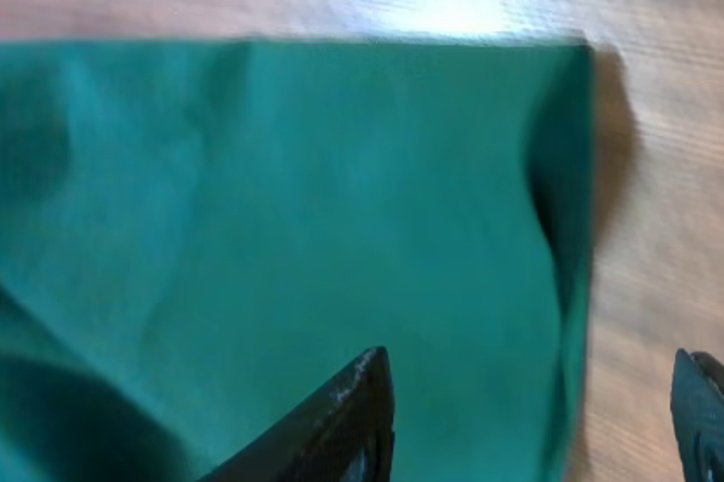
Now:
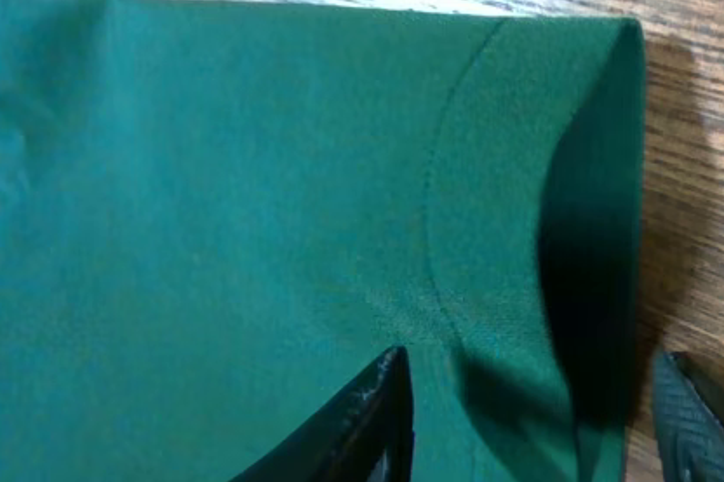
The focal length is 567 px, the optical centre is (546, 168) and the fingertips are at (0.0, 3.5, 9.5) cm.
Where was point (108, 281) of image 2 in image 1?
[262, 229]
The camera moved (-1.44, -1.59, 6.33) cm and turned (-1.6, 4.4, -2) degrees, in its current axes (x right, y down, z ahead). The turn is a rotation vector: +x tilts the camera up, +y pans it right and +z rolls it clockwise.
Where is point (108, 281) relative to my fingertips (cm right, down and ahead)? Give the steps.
Same point in image 1: (262, 229)
Lens distortion: small
Corrected for the turn = (262, 229) rotated by (1.6, -4.4, 2) degrees = (204, 204)
Disparity in x = 204 - 108 = 96 px
Pixels from centre = 204 - 546 = -342 px
Depth = (focal length * move right - pixels from centre * move ahead) / disparity = (567 * (-1.44) - (-342) * 6.33) / 96 = (-816.48 - (-2164.86)) / 96 = 1348.38 / 96 = 14.0 cm
Right of the camera: about -11.0 cm
Down from the camera: about 2.8 cm
From the fingertips = (right, down, depth) - fingertips = (-11.0, 2.8, 14.0) - (0.0, 3.5, 9.5) = (-11.0, -0.7, 4.5) cm
If I closed now, would that point be between the fingertips? no
